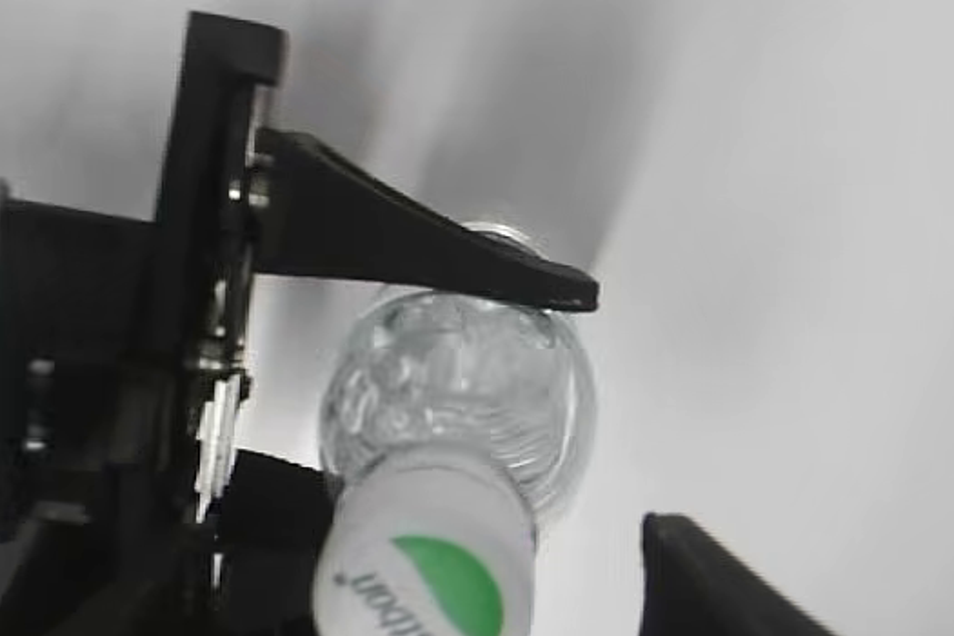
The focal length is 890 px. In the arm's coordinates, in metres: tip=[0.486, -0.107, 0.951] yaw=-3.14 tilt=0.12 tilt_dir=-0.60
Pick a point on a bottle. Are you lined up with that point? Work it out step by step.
Bottle: at (462, 391)
Going straight down, the gripper lands at: (428, 590)
Gap right in the image ≈ 0.001 m
Gap up in the image ≈ 0.005 m
Image right, in the arm's axes = (cos(yaw), sin(yaw)) = (cos(-3.14), sin(-3.14)) = (-1.000, -0.002)
Image up, in the arm's axes = (-sin(yaw), cos(yaw)) = (0.002, -1.000)
Move = gap right × image right + gap up × image up = 0.001 × (-1.000, -0.002) + 0.005 × (0.002, -1.000) = (-0.001, -0.005) m
Target = tip + move = (0.486, -0.107) + (-0.001, -0.005) = (0.485, -0.112) m
Distance to move = √((-0.001)² + (-0.005)²) = 0.005 m
Lined up (within 0.02 m)? 0.005 < 0.02, so yes
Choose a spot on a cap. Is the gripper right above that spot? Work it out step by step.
Cap: at (424, 586)
Going straight down, the gripper lands at: (428, 590)
Gap right in the image ≈ -0.001 m
Gap up in the image ≈ 0.000 m
Image right, in the arm's axes = (cos(yaw), sin(yaw)) = (cos(-3.14), sin(-3.14)) = (-1.000, -0.002)
Image up, in the arm's axes = (-sin(yaw), cos(yaw)) = (0.002, -1.000)
Move = gap right × image right + gap up × image up = -0.001 × (-1.000, -0.002) + 0.000 × (0.002, -1.000) = (0.001, 0.000) m
Target = tip + move = (0.486, -0.107) + (0.001, 0.000) = (0.487, -0.107) m
Distance to move = √(0.001² + 0.000²) = 0.001 m
Lined up (within 0.02 m)? 0.001 < 0.02, so yes
